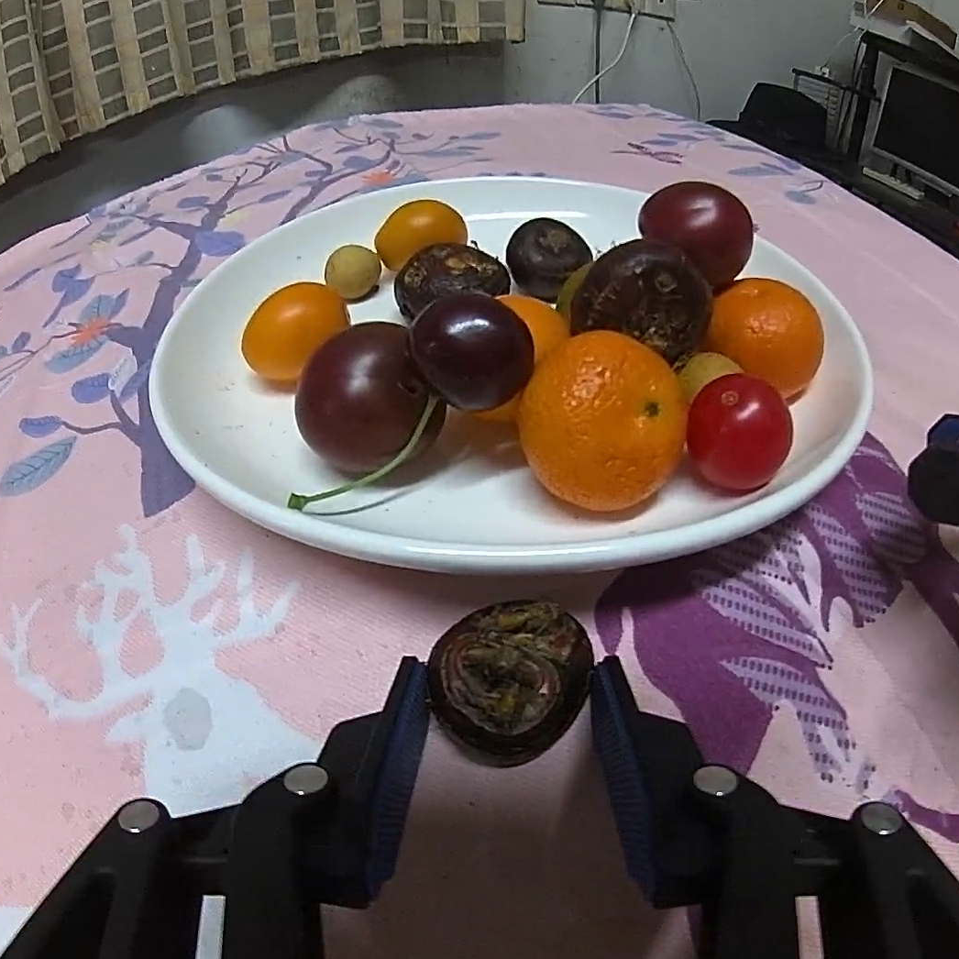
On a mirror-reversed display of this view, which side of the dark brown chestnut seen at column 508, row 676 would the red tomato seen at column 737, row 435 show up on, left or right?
Left.
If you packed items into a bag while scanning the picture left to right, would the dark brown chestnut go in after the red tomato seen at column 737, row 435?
No.
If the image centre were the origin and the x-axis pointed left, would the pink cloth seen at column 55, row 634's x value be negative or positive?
Positive.
